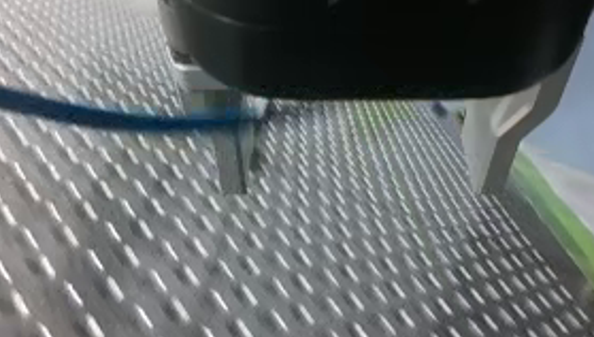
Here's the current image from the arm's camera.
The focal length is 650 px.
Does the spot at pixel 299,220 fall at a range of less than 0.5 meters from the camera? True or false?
True.
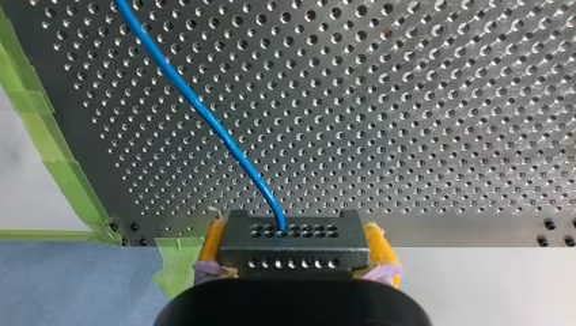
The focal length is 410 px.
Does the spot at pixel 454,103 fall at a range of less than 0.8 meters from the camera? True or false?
True.
